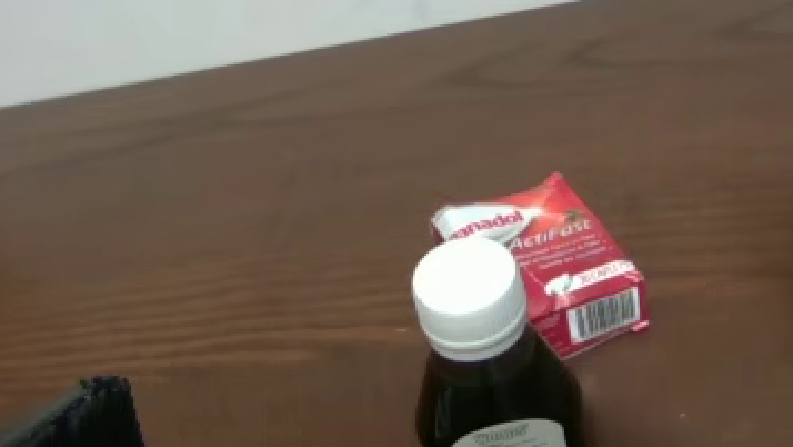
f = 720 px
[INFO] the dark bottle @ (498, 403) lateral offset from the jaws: right 1.1 cm
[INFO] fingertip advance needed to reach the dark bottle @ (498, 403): 8.3 cm
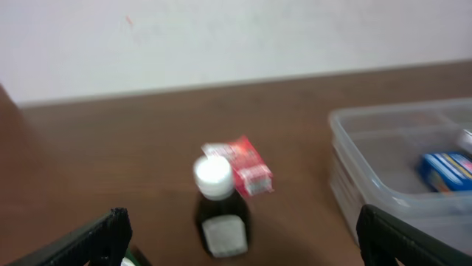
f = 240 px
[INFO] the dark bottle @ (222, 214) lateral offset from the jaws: left 1.3 cm
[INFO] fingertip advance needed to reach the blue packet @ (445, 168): 15.6 cm
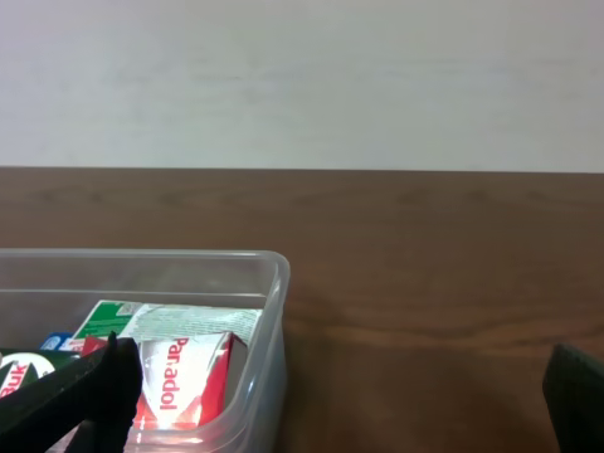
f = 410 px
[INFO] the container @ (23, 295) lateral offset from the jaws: left 24.4 cm
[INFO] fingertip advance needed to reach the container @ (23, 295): 18.4 cm
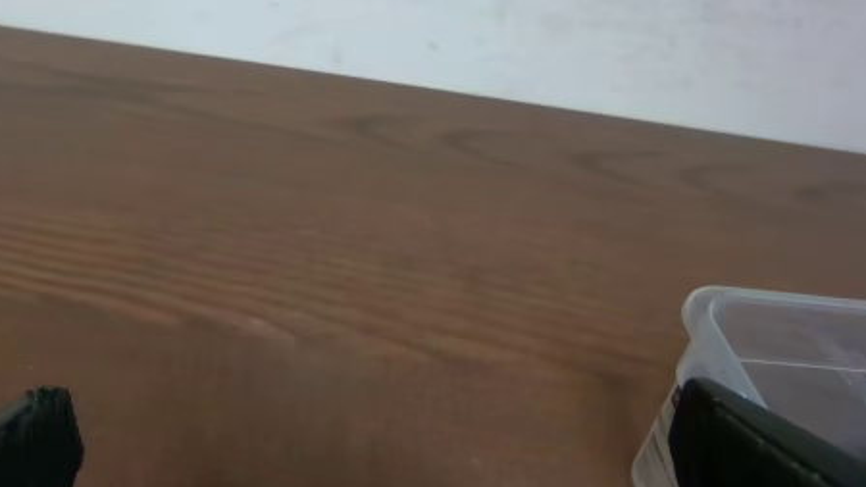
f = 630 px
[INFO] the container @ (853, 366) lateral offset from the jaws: right 20.7 cm
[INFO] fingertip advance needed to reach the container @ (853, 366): 13.1 cm
